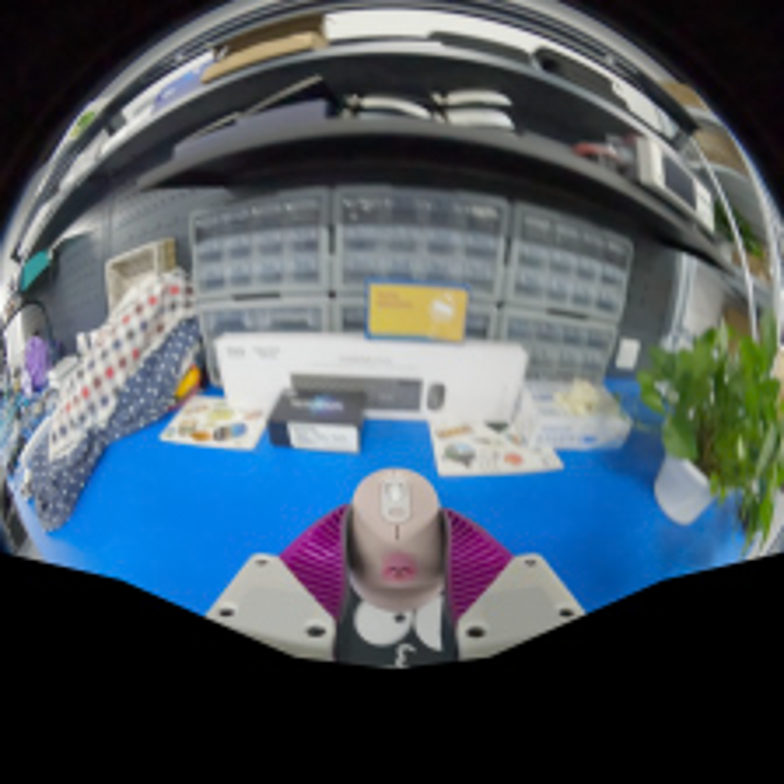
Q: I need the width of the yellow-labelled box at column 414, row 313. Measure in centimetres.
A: About 8.0 centimetres.
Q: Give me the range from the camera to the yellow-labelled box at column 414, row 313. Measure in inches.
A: The depth is 17.6 inches.
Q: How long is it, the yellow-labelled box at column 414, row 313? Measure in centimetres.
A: Estimated 14.2 centimetres.
